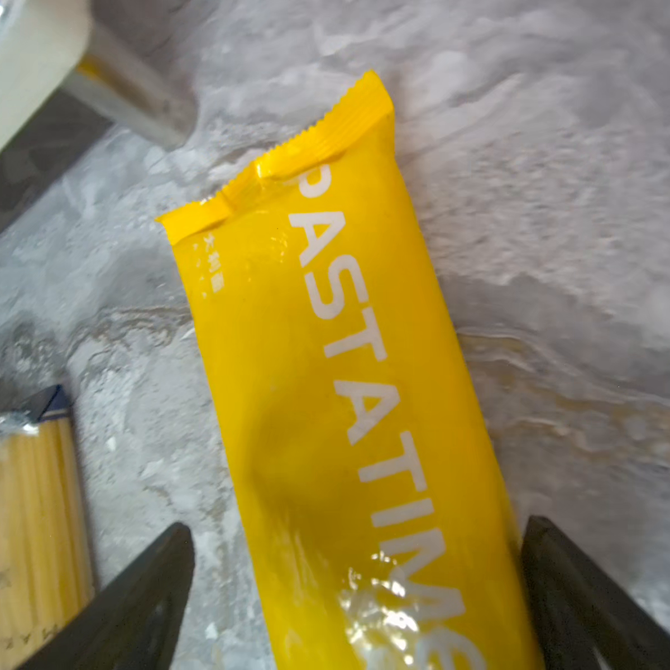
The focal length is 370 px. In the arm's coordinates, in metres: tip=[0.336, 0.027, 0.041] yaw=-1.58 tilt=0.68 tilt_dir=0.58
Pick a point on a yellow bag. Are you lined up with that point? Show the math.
Yellow bag: at (282, 259)
Spot straight below the gripper: (348, 540)
Error right in the image ≈ -0.023 m
Error up in the image ≈ 0.071 m
Image right, in the arm's axes = (cos(yaw), sin(yaw)) = (cos(-1.58), sin(-1.58)) = (-0.009, -1.000)
Image up, in the arm's axes = (-sin(yaw), cos(yaw)) = (1.000, -0.009)
Move = error right · image right + error up · image up = -0.023 · (-0.009, -1.000) + 0.071 · (1.000, -0.009) = (0.071, 0.022) m
Goal = tip + move = (0.336, 0.027) + (0.071, 0.022) = (0.407, 0.049) m
Length of the move = √(0.071² + 0.022²) = 0.074 m
Lined up (within 0.02 m)? 0.074 ≥ 0.02, so no
